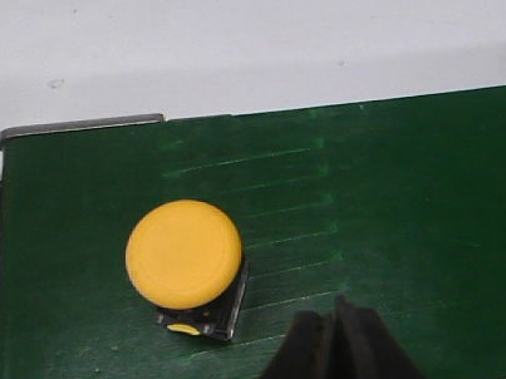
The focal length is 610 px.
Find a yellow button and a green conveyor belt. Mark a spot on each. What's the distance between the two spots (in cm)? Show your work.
Yellow button: at (183, 247), depth: about 23.6 cm
Green conveyor belt: at (487, 216), depth: about 30.2 cm
Gap across the image: about 13.3 cm
Depth gap = 30.2 - 23.6 = 6.6 cm
Straight-line distance = sqrt(gap across the image^2 + depth gap^2) = sqrt(13.3^2 + 6.6^2) = 14.8 cm
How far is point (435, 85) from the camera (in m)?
0.406
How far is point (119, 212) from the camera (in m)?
0.290
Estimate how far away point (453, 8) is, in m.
0.429
